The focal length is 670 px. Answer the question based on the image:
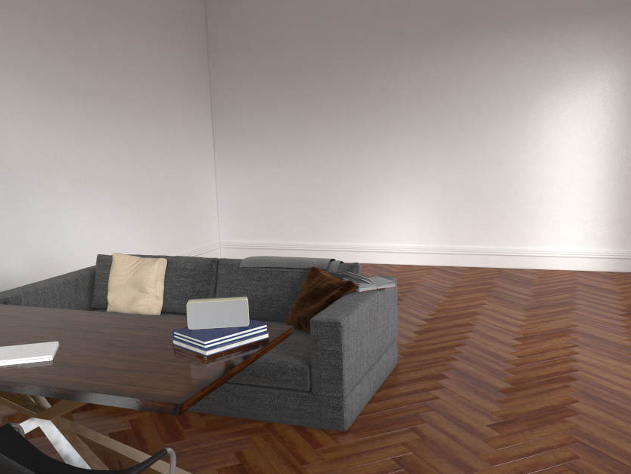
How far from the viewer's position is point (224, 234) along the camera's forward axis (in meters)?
9.49

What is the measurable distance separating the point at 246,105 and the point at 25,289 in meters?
4.96

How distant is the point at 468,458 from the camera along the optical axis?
11.1 feet

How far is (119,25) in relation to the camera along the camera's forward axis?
7364mm

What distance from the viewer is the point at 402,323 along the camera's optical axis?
19.3ft

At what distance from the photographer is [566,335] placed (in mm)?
5361

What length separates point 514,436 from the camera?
3.60 metres

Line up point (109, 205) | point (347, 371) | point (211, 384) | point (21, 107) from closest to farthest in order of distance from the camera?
point (211, 384)
point (347, 371)
point (21, 107)
point (109, 205)

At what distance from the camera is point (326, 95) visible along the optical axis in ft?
28.4

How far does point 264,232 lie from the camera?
9.25m

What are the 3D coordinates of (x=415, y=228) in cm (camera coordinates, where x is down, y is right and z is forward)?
(-11, 127, 848)

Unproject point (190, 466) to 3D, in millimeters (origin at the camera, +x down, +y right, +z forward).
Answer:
(1178, -642, 3383)

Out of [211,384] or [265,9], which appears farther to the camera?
[265,9]

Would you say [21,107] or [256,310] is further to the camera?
[21,107]

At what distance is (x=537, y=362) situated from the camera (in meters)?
4.77

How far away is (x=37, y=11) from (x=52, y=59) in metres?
0.44

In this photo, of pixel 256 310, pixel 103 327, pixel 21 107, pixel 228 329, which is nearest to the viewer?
pixel 228 329

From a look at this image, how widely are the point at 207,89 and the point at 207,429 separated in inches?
247

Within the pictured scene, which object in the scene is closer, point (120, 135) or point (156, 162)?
point (120, 135)

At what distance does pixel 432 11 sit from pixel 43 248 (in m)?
5.15

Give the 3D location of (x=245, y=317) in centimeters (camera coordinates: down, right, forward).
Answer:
(36, -31, 298)

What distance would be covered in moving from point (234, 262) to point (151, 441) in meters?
1.59

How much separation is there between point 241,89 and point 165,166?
64.0 inches
